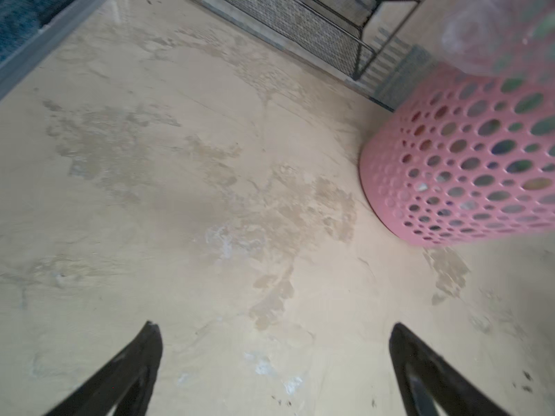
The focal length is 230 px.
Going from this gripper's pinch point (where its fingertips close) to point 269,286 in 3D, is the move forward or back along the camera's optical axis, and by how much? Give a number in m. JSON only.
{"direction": "forward", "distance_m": 0.167}

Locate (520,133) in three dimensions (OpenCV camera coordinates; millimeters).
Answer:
(197, -57, 188)

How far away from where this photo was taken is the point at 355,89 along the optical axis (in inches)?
18.19

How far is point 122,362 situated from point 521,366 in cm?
53.8

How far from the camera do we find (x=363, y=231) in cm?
33.8

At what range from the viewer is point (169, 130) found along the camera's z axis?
0.282m

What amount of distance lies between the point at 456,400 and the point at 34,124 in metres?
0.361

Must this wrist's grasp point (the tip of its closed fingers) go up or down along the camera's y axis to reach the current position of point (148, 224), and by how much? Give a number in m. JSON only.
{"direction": "up", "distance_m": 0.033}

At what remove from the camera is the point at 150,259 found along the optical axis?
8.99 inches

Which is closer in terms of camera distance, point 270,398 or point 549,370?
point 270,398

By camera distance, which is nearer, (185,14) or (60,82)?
(60,82)

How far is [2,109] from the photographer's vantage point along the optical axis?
22.5cm

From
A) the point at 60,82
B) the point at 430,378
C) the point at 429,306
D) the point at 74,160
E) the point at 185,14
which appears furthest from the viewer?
the point at 185,14

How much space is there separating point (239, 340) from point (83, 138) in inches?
10.04

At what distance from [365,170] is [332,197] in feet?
0.230

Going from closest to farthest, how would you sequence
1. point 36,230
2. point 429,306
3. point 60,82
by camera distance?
1. point 36,230
2. point 60,82
3. point 429,306

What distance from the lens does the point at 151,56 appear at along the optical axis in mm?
310

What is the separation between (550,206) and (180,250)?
1.123ft

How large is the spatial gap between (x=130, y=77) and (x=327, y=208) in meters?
0.301

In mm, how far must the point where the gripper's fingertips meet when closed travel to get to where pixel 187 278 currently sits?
166

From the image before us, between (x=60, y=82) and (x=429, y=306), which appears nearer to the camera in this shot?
(x=60, y=82)

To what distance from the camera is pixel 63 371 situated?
0.181m

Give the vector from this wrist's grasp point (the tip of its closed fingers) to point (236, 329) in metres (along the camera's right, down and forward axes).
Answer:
(-0.040, 0.065, 0.140)

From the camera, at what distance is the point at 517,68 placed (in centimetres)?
17.1

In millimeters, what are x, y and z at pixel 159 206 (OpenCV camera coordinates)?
(-127, -2, 248)

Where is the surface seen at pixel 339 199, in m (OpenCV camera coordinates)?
(0.090, -0.012, 0.342)

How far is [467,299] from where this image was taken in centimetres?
36.9
